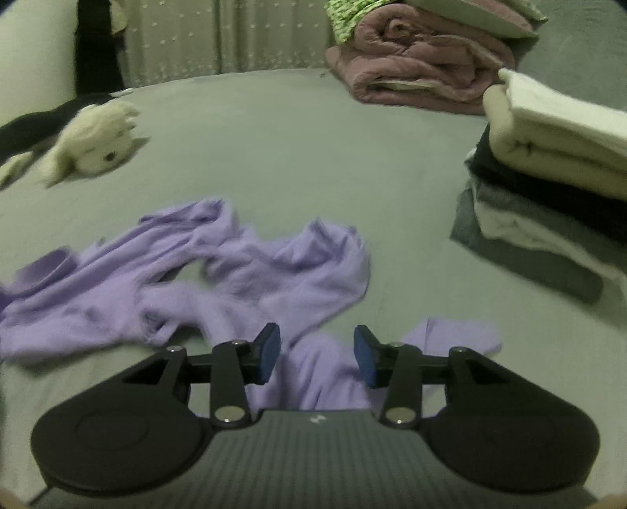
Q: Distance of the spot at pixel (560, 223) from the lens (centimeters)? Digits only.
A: 19.9
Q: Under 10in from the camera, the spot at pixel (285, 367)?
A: Yep
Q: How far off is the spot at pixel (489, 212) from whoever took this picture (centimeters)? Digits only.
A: 24.4
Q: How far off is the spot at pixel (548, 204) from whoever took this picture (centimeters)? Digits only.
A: 19.9
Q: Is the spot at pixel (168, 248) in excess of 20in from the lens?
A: Nope
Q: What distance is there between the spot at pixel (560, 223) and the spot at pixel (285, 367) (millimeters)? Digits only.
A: 267
